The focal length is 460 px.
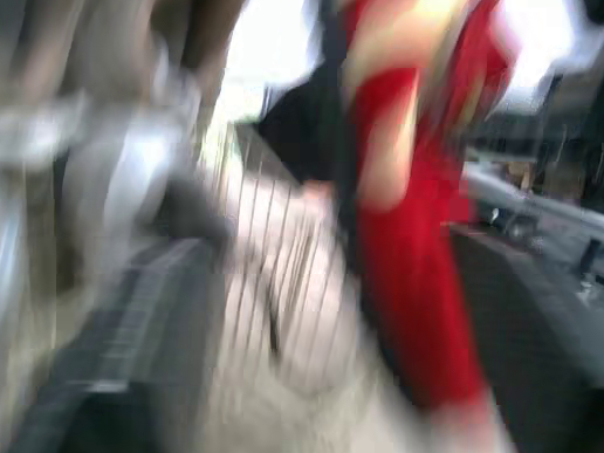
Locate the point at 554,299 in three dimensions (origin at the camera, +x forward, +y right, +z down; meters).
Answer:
(0.068, 0.036, 0.010)

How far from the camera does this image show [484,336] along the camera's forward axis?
3.42 inches

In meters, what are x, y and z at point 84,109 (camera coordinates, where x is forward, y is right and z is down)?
(0.201, -0.096, -0.052)

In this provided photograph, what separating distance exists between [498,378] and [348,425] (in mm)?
246

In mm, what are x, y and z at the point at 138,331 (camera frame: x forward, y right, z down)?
(62, -22, 14)

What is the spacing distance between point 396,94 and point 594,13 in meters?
0.120

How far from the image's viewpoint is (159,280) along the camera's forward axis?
0.234ft

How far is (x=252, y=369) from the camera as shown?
1.086ft

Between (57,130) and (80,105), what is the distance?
0.060 feet

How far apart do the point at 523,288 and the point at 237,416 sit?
25.6cm

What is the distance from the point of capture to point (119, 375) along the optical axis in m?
0.057

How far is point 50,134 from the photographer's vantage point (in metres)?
0.187

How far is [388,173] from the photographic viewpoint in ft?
0.365

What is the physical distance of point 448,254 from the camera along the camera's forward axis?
10.7cm

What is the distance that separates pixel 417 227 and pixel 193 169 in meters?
0.110

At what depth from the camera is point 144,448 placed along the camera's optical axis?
61mm

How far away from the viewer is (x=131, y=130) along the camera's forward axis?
0.598 feet
